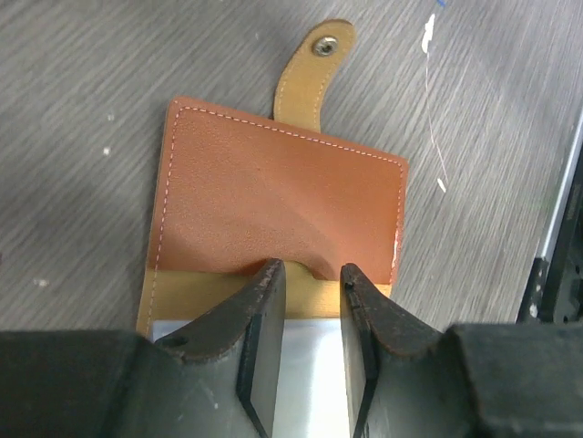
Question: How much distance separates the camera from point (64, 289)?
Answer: 12.2 centimeters.

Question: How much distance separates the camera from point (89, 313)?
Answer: 12.4 centimeters.

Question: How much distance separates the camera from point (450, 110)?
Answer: 22.5 centimeters.

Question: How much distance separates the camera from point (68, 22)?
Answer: 13.2 centimeters.

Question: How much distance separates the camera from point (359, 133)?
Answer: 18.7 centimeters.

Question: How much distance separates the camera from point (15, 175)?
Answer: 12.0 centimeters.

